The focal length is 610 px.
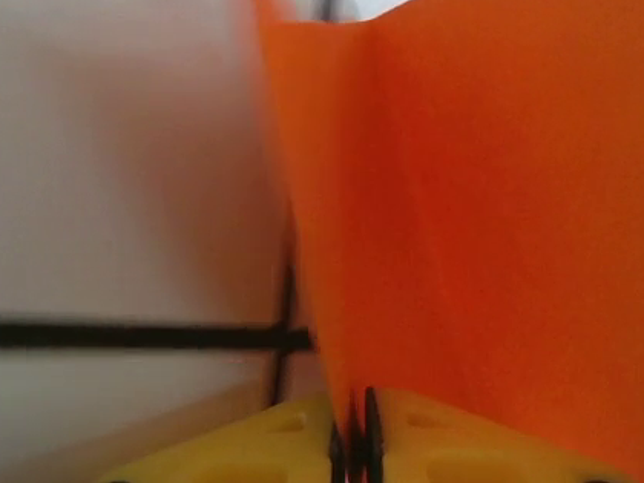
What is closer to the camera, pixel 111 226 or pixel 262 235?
pixel 111 226

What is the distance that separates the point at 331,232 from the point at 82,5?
56 mm

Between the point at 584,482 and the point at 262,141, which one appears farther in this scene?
the point at 262,141

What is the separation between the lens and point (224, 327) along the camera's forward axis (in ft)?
0.303

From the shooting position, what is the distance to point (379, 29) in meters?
0.116

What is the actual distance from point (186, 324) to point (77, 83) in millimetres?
35

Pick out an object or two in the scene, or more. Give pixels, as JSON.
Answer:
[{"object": "orange paper", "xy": [574, 209]}]

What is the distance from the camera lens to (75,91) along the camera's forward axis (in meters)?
0.072

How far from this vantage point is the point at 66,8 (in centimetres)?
7.1

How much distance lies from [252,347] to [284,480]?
0.031 metres

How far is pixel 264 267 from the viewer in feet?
0.321

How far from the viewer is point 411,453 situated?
7.1 cm

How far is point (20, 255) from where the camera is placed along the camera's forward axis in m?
0.069

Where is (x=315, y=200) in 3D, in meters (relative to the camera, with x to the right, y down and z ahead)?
(-0.001, -0.007, 0.107)

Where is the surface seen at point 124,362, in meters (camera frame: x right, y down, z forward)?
(-0.025, 0.015, 0.080)

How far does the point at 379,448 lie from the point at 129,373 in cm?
3.3

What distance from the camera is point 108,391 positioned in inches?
3.09
